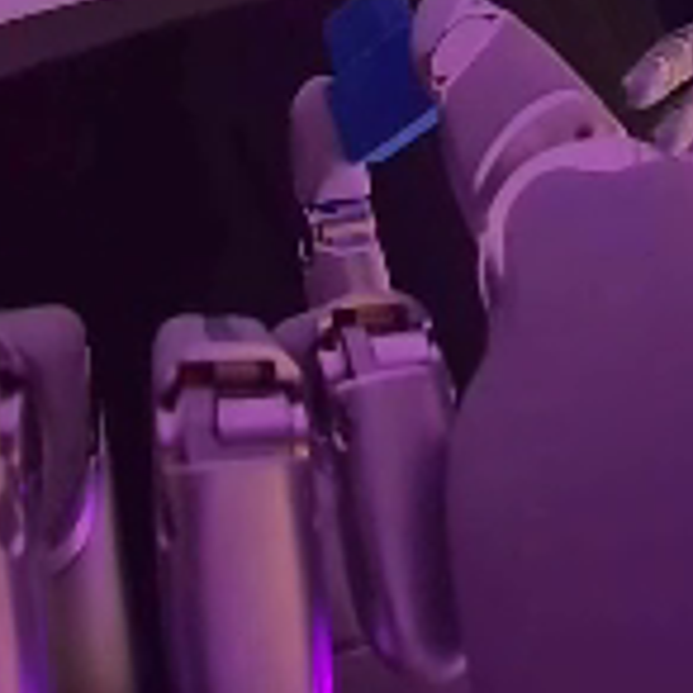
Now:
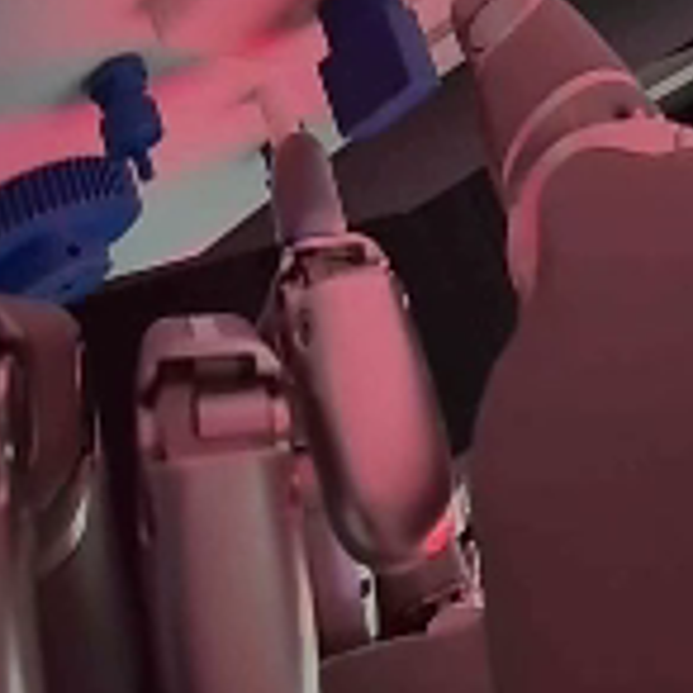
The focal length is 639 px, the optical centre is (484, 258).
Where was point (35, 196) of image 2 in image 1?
out of view
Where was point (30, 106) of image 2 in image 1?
out of view
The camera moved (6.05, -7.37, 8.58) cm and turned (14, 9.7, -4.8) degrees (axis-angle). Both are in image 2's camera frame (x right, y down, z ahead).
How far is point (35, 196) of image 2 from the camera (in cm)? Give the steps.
Match in image 1: out of view, so can't triangulate
Estimated depth: about 13.8 cm
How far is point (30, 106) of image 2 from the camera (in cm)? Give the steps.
Match in image 1: out of view, so can't triangulate
Estimated depth: about 11.4 cm
